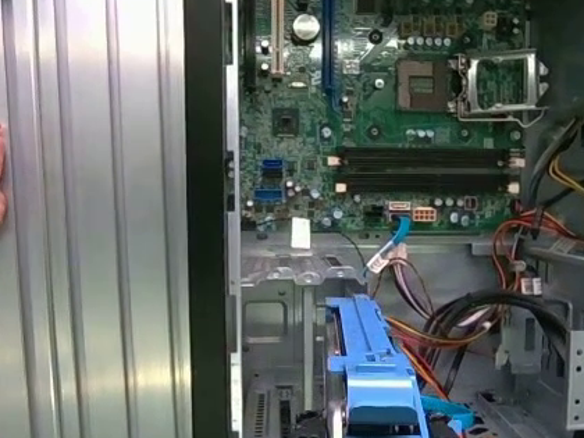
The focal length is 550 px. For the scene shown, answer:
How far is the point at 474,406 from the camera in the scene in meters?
0.45

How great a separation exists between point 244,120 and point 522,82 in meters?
0.23

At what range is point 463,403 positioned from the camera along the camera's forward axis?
45.4 cm

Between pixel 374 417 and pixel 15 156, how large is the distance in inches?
16.13

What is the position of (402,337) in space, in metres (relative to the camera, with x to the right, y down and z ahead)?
(0.082, 0.087, 0.399)

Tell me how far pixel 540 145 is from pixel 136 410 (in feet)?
1.33

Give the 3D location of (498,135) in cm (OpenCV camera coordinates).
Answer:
(17.0, -6.8, 44.3)

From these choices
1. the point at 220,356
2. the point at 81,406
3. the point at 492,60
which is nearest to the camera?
the point at 220,356

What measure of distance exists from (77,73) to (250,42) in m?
0.14

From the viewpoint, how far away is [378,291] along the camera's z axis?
45.1 centimetres

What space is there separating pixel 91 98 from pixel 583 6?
372 mm

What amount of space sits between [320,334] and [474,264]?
201 millimetres

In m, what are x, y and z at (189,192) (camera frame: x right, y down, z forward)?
(-0.051, -0.013, 0.284)

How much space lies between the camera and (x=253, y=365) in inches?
17.99

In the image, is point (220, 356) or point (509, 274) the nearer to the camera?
point (220, 356)

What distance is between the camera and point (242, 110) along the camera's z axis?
0.44 metres

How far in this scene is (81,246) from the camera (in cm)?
45.5

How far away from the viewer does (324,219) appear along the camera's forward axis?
17.26 inches

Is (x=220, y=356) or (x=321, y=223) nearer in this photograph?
(x=220, y=356)

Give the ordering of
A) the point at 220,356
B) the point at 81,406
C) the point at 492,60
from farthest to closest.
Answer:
1. the point at 81,406
2. the point at 492,60
3. the point at 220,356

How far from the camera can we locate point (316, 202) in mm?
440

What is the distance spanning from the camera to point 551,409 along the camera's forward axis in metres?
0.39

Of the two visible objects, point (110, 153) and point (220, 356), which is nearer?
point (220, 356)
